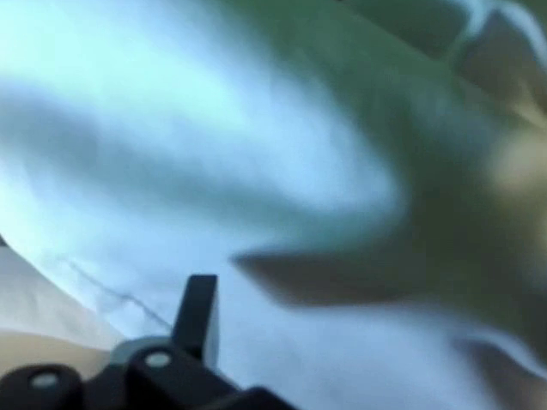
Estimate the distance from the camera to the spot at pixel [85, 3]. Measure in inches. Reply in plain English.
It's roughly 6.7 in from the lens.
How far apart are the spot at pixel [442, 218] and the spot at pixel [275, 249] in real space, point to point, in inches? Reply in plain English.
My estimate is 1.7 in.
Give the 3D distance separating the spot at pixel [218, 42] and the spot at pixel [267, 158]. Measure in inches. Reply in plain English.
I get 1.2 in.
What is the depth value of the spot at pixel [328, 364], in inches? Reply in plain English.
I'd say 6.6 in.
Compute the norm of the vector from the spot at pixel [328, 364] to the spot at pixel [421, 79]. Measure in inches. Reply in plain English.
Estimated: 3.1 in.
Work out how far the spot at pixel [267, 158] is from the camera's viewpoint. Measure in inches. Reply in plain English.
The depth is 6.3 in.
